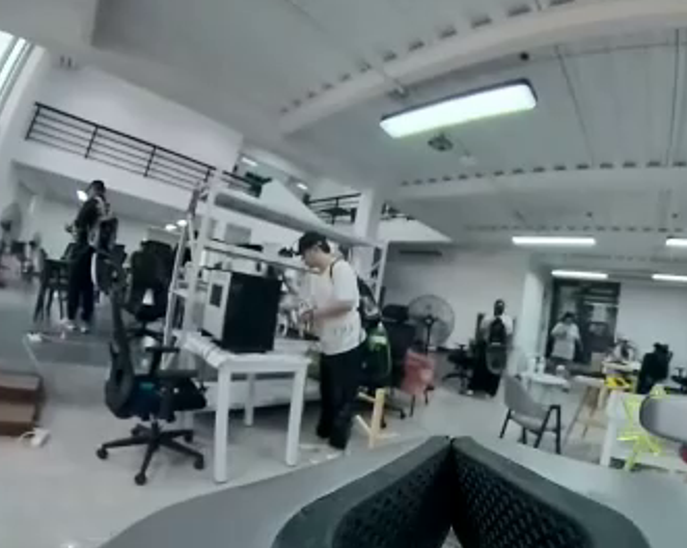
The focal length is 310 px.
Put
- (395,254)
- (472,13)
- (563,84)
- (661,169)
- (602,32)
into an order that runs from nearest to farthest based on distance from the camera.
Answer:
(602,32)
(472,13)
(563,84)
(661,169)
(395,254)

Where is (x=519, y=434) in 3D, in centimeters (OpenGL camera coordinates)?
(173.6, -170.5, -266.1)

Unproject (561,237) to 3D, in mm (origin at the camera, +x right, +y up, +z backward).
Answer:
(3009, 551, -3680)

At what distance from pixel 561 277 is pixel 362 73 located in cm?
467.1

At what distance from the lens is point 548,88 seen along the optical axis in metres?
1.730

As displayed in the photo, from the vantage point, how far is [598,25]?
0.954 metres

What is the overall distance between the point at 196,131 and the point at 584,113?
28.343 ft

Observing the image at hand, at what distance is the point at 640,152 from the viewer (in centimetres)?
187.6

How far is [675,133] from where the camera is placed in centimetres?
146.4

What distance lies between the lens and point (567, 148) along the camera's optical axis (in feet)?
7.495

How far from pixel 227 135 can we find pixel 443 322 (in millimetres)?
7507

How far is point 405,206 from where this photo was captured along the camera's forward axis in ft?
15.626

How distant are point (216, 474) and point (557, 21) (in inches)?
122.71

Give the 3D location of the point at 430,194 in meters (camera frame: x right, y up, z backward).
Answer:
(1.108, 1.070, -3.963)

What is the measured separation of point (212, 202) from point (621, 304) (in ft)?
19.847

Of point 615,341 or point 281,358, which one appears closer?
point 281,358

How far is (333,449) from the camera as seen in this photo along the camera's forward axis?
2.246 m

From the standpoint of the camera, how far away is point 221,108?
2924 millimetres

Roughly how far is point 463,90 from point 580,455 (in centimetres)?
337.4

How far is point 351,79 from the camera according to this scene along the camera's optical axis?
92.61 inches

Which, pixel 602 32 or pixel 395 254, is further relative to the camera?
pixel 395 254

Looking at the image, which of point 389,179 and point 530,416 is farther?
point 389,179

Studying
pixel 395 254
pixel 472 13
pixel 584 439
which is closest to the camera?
pixel 472 13
